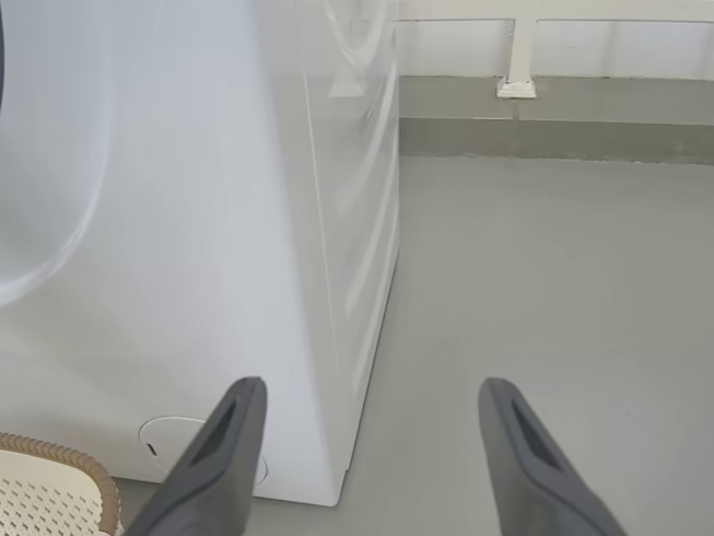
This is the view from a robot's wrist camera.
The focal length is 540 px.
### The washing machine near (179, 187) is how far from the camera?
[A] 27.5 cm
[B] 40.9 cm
[A] 27.5 cm

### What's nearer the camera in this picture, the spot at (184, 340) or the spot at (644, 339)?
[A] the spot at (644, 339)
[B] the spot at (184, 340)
[B] the spot at (184, 340)

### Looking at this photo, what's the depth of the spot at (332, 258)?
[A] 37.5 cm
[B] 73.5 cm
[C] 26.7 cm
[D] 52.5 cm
[A] 37.5 cm

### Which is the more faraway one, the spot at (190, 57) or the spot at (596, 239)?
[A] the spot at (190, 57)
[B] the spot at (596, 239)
[B] the spot at (596, 239)

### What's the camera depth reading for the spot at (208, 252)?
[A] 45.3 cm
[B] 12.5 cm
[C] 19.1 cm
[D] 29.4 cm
[D] 29.4 cm

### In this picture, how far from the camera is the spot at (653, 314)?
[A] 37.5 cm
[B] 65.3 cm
[B] 65.3 cm

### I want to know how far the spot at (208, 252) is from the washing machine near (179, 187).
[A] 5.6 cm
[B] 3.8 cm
[B] 3.8 cm

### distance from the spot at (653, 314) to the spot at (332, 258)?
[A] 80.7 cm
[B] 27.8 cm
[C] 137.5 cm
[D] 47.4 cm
[D] 47.4 cm

